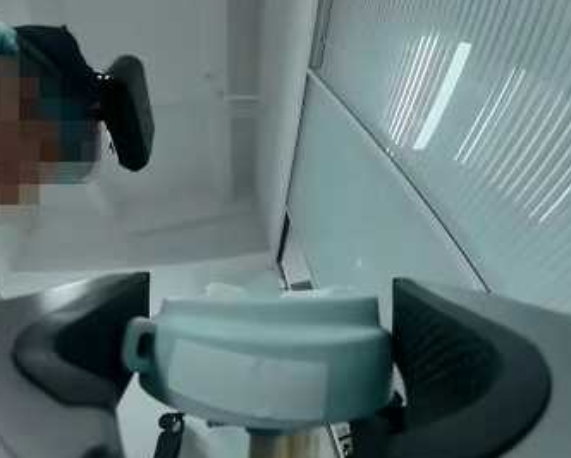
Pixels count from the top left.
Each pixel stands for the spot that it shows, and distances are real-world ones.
Q: Measure how far the point at (66, 269) and the point at (107, 222) are from each other. Roughly is fine.
A: 71 cm
Q: Measure how far the point at (320, 197) and the point at (511, 159) are from each other. Roughly is fine.
A: 96 cm
Q: Measure how far the point at (181, 135) and the point at (165, 83) are from each other. Roughly is fine.
A: 59 cm
Q: Need the farther of the point at (320, 197) and the point at (66, 269) from the camera.
A: The point at (66, 269)
Q: Is the point at (107, 222) nearer to the camera than the point at (511, 159), or the other way round?
A: The point at (511, 159)
Q: What's the distance to the point at (415, 219) from the camera position? Roughly is fine.
A: 72 cm
Q: Which has the larger distance to the camera, the point at (165, 83) or the point at (181, 135)?
A: The point at (181, 135)
